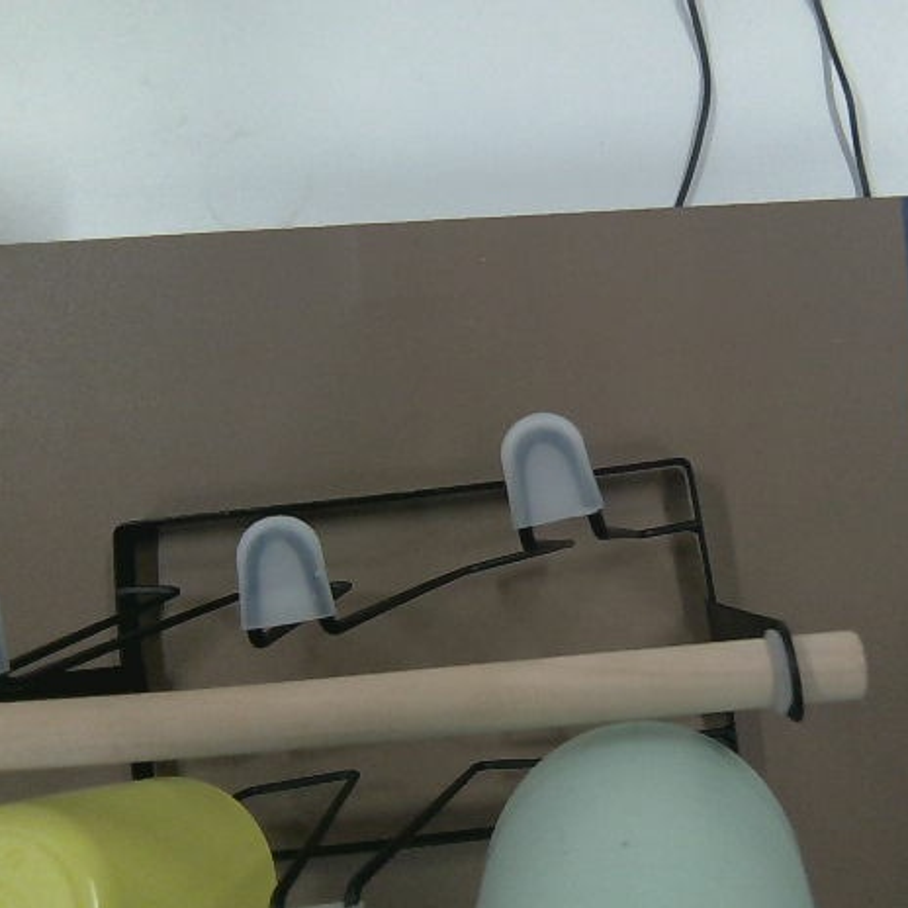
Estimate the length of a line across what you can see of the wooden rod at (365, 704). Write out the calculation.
Actual size ≈ 1.3 cm
Edge pixels: (363, 676), (369, 742)
Apparent size = √((369 − 363)² + (742 − 676)²) = 66 px
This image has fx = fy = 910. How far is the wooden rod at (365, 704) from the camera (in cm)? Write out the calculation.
Depth = focal length × actual size / apparent size = 910 × 1.3 / 66 = 17.9 cm
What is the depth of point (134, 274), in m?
0.38
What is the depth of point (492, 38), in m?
0.50
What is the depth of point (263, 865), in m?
0.27
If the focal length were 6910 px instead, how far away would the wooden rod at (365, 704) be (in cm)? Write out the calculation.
Depth = focal length × actual size / apparent size = 6910 × 1.3 / 66 = 136.1 cm
